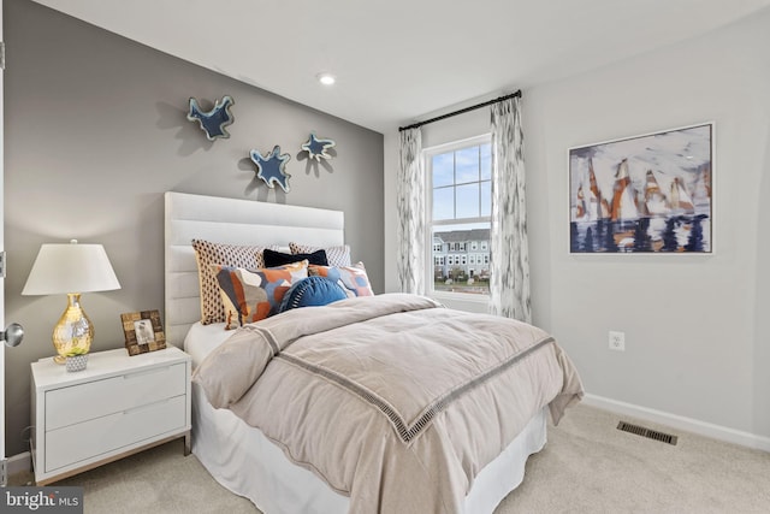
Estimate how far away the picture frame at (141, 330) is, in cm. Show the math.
Edge pixels: (140, 311), (147, 353)
Physical size ~ 24.2 cm
Size in the image = sqrt((147 - 140)**2 + (353 - 311)**2) = 43 px
Focal length ~ 370 px
Distance from the camera = focal length * physical size / size in the image = 370 * 24.2 / 43 = 208.2 cm
